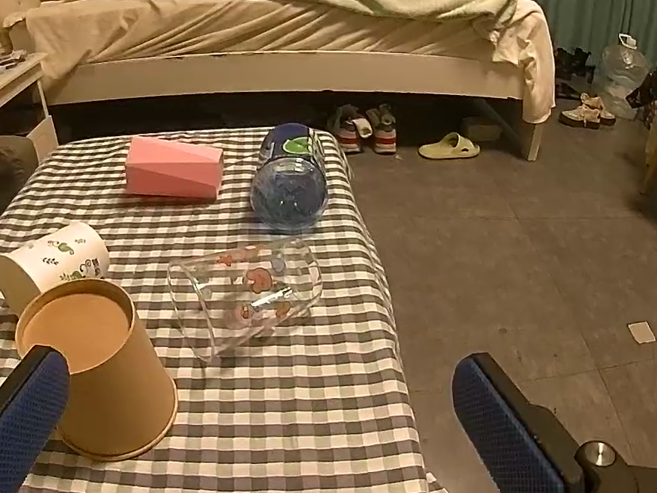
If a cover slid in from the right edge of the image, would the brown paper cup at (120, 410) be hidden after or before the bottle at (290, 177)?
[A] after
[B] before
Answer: A
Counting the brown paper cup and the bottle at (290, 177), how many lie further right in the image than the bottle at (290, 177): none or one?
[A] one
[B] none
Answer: B
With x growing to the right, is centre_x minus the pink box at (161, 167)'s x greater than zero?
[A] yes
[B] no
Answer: A
